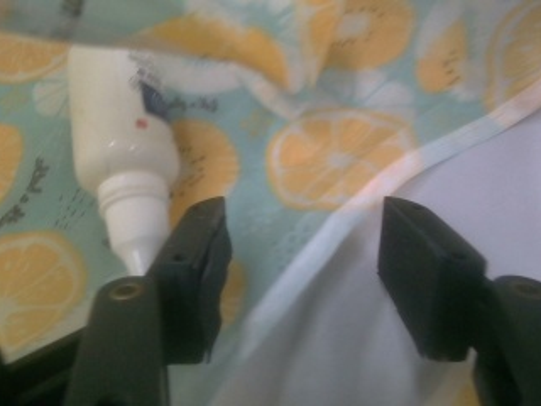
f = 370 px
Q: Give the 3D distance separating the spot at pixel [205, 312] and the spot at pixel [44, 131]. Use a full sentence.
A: Measured in 3D, the distance from the spot at pixel [205, 312] to the spot at pixel [44, 131] is 10.9 centimetres.
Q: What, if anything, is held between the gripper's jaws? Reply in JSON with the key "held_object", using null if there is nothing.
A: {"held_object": null}
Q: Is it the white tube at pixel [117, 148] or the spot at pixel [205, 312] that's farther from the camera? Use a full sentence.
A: Ranking the white tube at pixel [117, 148] and the spot at pixel [205, 312] by depth, the farther comes out as the white tube at pixel [117, 148].
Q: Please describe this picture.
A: A dark gripper with its jaws open is over a patterned cloth with orange slices on a light blue-green background, with a white bottle on the left and a plain white surface on the right.
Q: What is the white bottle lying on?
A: The white bottle is lying on the cloth printed with orange slices.
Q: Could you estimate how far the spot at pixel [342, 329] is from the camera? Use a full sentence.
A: Seen from the camera, the spot at pixel [342, 329] lies at a depth of 10.5 centimetres.
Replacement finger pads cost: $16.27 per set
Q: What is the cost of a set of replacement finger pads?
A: $16.27 per set
